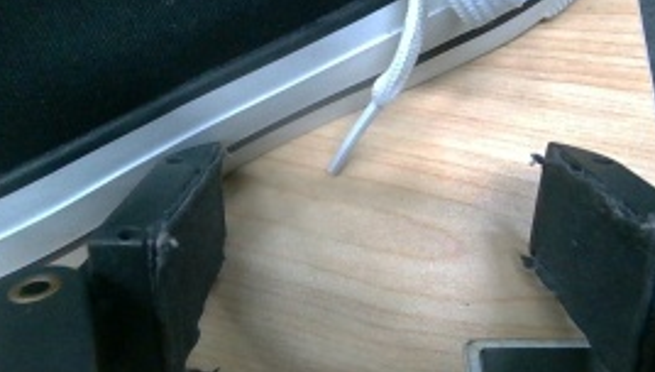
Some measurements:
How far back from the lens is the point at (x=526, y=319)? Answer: The camera is separated from the point at (x=526, y=319) by 11.2 cm.
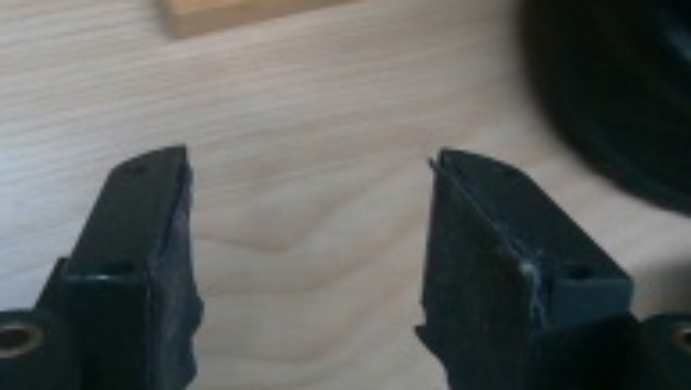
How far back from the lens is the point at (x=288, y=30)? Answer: The camera is separated from the point at (x=288, y=30) by 20.2 cm.
